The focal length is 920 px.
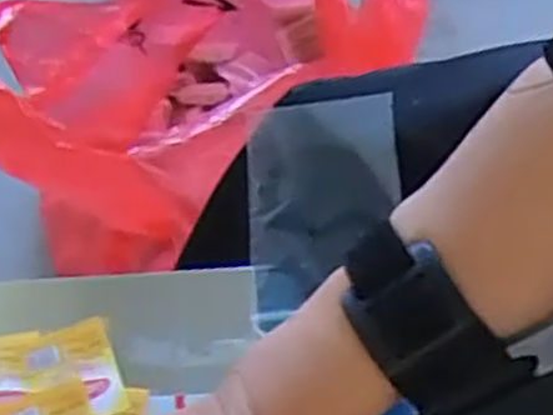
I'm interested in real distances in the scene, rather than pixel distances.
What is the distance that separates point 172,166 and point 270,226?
304 millimetres

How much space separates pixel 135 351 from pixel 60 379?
3.3cm

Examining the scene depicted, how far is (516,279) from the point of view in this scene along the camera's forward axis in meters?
0.29

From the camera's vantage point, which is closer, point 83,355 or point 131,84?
point 83,355

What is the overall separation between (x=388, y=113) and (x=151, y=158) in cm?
31.9

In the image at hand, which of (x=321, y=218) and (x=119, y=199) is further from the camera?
(x=119, y=199)

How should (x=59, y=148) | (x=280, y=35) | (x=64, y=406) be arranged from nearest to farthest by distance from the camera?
(x=64, y=406) → (x=59, y=148) → (x=280, y=35)

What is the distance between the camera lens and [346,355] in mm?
301

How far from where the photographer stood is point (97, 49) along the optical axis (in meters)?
0.83

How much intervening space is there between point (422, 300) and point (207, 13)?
2.349ft

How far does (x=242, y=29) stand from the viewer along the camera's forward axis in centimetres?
98.3

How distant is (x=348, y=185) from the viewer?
0.41 m

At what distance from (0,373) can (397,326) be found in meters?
0.18

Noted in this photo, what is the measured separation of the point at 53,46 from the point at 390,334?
560 mm

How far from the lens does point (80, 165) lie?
0.67 meters

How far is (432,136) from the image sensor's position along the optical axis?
0.41 meters

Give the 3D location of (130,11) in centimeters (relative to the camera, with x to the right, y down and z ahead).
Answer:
(-13.4, -17.9, 83.3)

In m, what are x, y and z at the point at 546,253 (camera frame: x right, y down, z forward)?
(0.083, 0.014, 0.289)

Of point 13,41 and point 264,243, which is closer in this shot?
point 264,243

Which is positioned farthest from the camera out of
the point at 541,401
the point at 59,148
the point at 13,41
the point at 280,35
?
the point at 280,35

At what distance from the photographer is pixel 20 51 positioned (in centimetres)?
75.5

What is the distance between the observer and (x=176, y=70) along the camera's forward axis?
949 millimetres

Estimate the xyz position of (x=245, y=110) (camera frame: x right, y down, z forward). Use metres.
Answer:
(-0.025, -0.077, 0.733)
